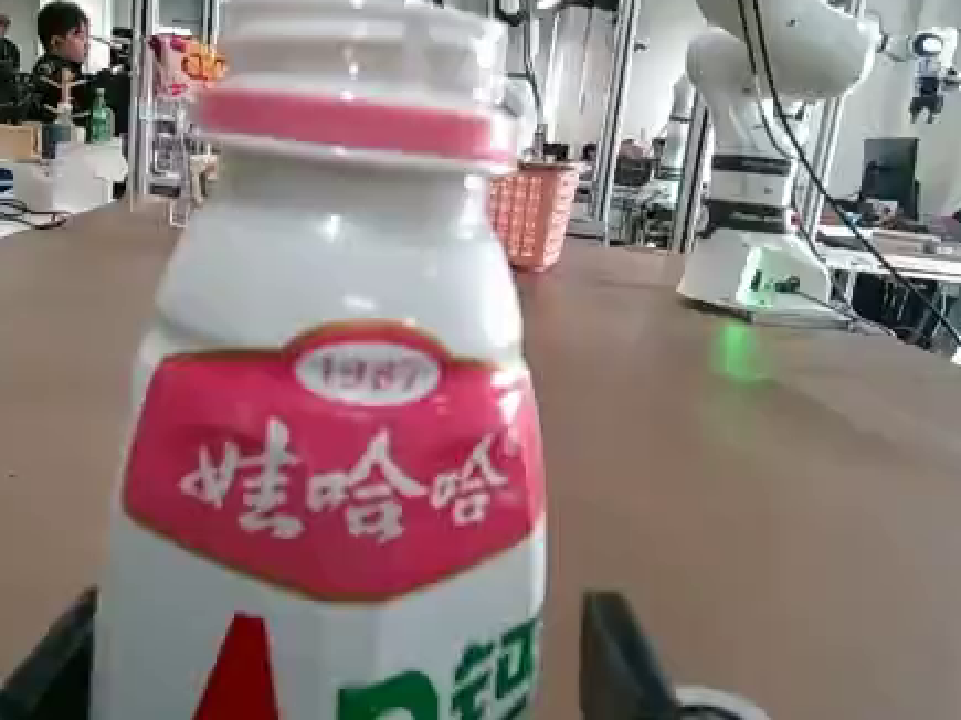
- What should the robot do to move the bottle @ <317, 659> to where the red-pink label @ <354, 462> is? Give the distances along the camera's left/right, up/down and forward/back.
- 0.4 centimeters right, then 2.2 centimeters up, then 0.3 centimeters back
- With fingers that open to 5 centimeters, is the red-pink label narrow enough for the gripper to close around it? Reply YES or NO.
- YES
